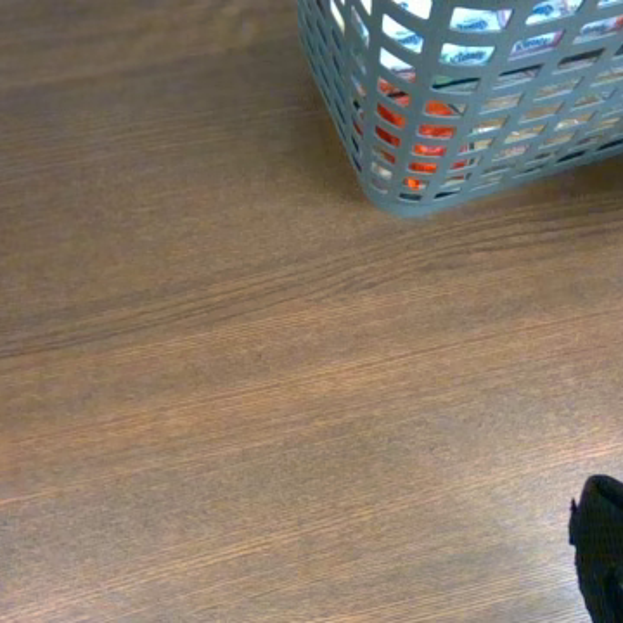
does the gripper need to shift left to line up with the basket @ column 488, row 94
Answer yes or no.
No
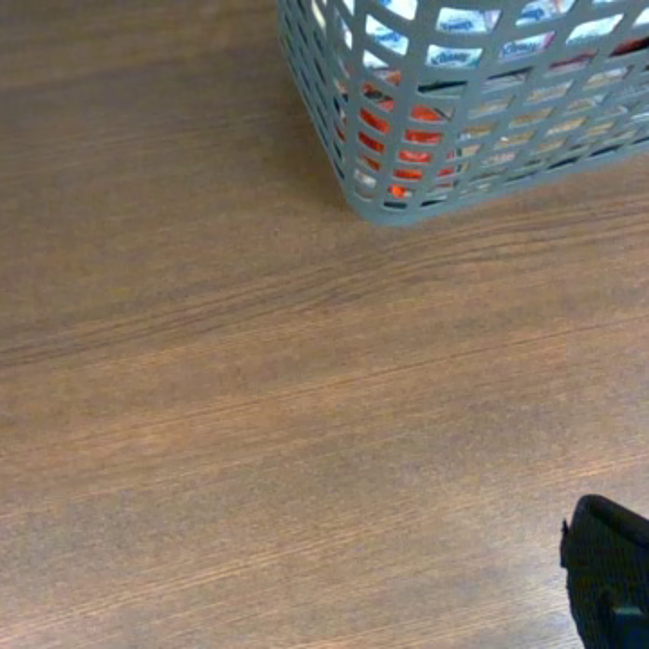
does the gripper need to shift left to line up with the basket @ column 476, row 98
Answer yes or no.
No
